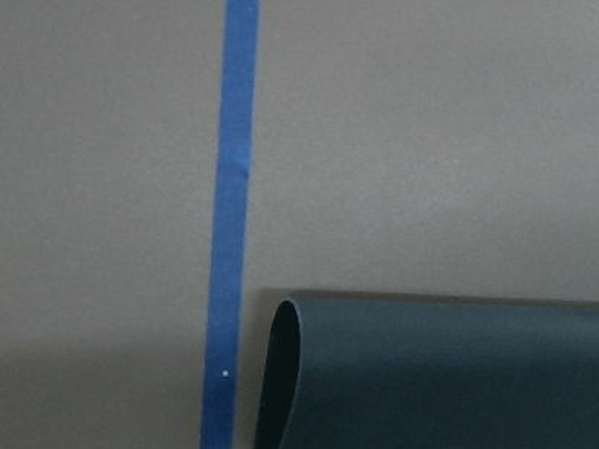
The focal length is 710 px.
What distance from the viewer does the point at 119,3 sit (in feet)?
0.649

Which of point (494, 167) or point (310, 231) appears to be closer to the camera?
point (310, 231)

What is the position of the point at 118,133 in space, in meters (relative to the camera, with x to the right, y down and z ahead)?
(-0.051, -0.026, 0.202)

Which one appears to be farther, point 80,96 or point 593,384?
point 593,384

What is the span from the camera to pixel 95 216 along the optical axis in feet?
0.663

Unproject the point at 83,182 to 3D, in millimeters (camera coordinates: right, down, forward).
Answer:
(-60, -12, 200)

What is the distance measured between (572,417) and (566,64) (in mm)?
132

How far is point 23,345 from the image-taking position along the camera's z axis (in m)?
0.199

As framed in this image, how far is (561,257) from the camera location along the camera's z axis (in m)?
0.269

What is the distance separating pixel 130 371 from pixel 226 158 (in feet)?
0.224

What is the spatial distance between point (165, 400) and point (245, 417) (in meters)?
0.026

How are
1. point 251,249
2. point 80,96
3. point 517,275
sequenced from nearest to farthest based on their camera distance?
point 80,96, point 251,249, point 517,275

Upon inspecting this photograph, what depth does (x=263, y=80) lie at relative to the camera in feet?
0.708

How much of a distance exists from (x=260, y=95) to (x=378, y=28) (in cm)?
4.7

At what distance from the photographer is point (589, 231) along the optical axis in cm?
27.3

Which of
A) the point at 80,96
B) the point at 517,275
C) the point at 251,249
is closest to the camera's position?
the point at 80,96

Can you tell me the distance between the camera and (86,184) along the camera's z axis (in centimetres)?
20.0

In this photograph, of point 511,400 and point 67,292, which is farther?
point 511,400

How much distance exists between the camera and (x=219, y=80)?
0.211m

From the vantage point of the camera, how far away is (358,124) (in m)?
0.230

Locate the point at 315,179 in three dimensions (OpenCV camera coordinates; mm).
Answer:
(5, -15, 226)

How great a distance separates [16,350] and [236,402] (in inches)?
2.60

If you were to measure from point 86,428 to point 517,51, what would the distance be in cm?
19.0
